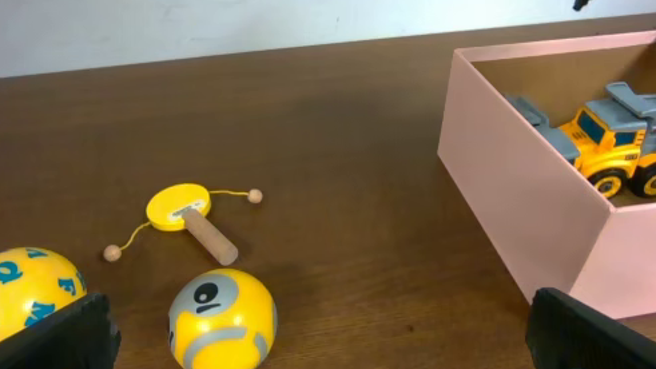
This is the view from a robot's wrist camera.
<question>Counting items across the picture from one side, which side, right or left, should you count from for the toy vehicle to be counted after the yellow ball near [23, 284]?
[A] left [B] right</question>
<answer>A</answer>
<question>Suppose a haze effect is added that grows stronger toward the top of the picture; which of the yellow ball or the toy vehicle looks hazier?
[A] the yellow ball [B] the toy vehicle</question>
<answer>B</answer>
<question>If the photo were read like a map with north at the top, which of the toy vehicle or the yellow ball would be further south?
[A] the toy vehicle [B] the yellow ball</question>
<answer>B</answer>
<question>For a narrow frame that holds only half the photo, left or right, which half should go in so the toy vehicle is excluded?
[A] right [B] left</question>
<answer>B</answer>
<question>If the yellow ball is the target, is a leftward correction in the camera view the wrong move?
[A] yes [B] no</question>
<answer>B</answer>
